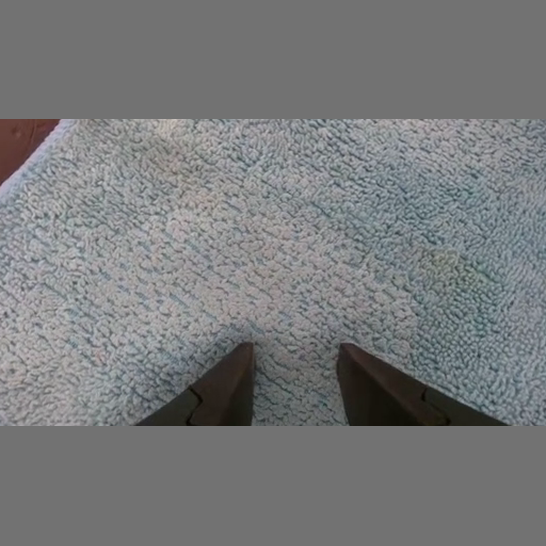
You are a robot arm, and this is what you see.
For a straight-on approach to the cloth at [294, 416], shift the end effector 1 mm left and 16 mm down.
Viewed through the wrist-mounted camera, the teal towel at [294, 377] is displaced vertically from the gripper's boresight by 5 mm down.
